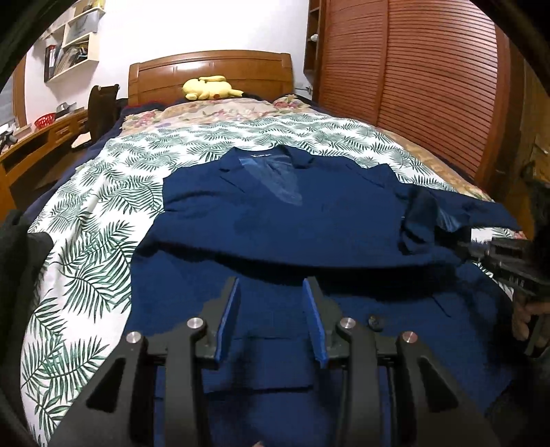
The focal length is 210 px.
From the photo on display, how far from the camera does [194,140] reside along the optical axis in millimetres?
622

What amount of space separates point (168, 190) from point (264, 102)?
1.302 meters

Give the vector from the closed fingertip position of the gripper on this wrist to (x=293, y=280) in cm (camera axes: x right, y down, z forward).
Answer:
(2.1, 1.6, 7.3)

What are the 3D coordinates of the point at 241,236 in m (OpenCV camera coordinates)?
(-0.035, 0.009, 0.243)

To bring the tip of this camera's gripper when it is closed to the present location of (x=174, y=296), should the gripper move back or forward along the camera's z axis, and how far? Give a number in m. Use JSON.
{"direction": "forward", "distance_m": 0.050}

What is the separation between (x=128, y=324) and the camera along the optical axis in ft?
0.467

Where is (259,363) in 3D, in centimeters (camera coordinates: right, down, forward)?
(-0.9, 9.3, 12.4)

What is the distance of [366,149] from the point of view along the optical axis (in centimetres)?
60.0

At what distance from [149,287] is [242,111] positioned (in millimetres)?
1216

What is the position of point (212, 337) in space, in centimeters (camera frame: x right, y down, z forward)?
(-2.3, 4.1, 7.0)

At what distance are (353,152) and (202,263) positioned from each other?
1.808ft

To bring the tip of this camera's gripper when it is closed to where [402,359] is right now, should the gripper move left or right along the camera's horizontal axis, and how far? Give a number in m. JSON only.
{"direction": "right", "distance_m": 0.048}

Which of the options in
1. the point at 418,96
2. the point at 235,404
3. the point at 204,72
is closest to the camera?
the point at 235,404

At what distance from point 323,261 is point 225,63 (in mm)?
1801

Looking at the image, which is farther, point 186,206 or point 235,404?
point 186,206

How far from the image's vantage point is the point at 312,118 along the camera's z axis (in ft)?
2.954

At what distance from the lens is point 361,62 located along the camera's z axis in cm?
88.1

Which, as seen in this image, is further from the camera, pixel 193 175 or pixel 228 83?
pixel 228 83

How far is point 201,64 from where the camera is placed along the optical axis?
1237mm

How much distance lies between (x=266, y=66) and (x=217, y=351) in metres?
1.961

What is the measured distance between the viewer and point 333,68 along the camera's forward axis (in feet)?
3.737

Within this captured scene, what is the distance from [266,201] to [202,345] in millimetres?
274

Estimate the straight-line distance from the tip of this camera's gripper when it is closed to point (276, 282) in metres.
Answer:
0.076

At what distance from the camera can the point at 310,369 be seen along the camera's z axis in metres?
0.122

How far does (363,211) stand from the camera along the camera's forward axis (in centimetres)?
30.9

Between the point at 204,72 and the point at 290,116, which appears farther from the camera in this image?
the point at 204,72

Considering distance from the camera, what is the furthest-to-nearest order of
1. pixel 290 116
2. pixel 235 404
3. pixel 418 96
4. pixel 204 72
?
1. pixel 204 72
2. pixel 290 116
3. pixel 418 96
4. pixel 235 404
